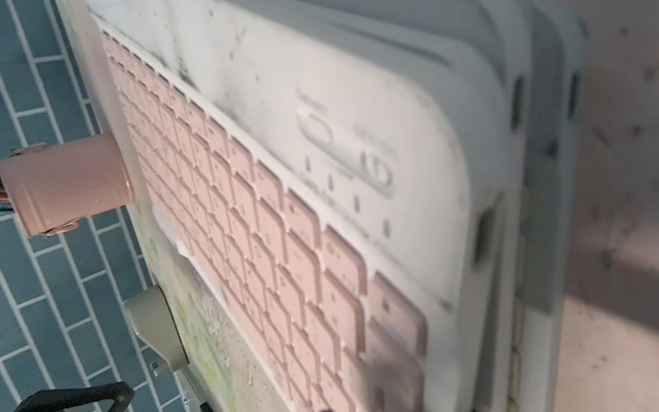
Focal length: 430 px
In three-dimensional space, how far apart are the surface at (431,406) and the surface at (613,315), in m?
0.046
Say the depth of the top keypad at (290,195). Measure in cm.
10.4
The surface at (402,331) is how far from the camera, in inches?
3.1
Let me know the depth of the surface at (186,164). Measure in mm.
180
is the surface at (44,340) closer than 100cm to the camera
yep
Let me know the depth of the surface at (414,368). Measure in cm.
7.8
